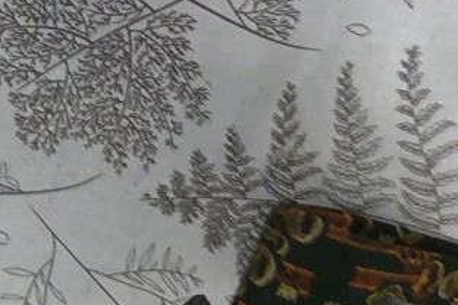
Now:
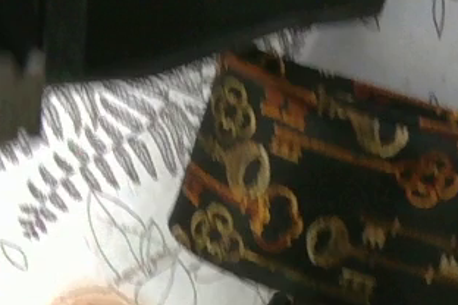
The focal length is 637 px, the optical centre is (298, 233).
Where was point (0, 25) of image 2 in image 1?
moved
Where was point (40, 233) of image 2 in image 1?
out of view
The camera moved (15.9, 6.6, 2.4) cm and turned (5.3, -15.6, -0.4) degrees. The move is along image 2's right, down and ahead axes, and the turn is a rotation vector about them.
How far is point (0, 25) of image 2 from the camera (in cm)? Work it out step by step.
Match in image 1: it moved, so can't triangulate
Depth by eye: about 5.9 cm
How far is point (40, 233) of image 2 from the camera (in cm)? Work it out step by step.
Match in image 1: out of view, so can't triangulate
Depth by eye: about 16.1 cm
